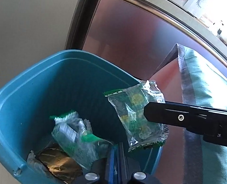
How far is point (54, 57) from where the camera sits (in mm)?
196

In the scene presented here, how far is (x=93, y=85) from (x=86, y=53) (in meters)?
0.055

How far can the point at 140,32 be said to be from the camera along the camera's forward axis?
516mm

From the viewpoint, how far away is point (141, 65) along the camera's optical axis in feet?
2.011

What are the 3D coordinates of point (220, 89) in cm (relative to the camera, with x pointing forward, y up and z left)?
(24.8, 1.3, -22.2)

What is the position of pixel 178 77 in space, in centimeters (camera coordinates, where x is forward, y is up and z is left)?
(29.2, 3.5, -13.8)

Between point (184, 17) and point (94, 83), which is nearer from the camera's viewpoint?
point (94, 83)

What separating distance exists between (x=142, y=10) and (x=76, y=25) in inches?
9.29

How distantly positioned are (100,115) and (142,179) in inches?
7.79

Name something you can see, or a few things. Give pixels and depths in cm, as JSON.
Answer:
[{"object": "dark foil packet", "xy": [59, 163], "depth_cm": 23.4}, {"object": "wrapper", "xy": [135, 115], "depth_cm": 14.3}, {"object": "bin", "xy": [1, 108], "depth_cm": 12.2}]

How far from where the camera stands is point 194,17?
0.621m

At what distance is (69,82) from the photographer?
9.44 inches

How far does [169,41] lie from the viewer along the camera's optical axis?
522 mm

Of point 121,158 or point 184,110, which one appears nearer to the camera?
point 121,158

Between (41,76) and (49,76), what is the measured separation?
0.061ft

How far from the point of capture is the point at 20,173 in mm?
84

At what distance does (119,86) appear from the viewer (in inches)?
9.14

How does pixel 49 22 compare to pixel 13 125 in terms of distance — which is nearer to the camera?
pixel 13 125
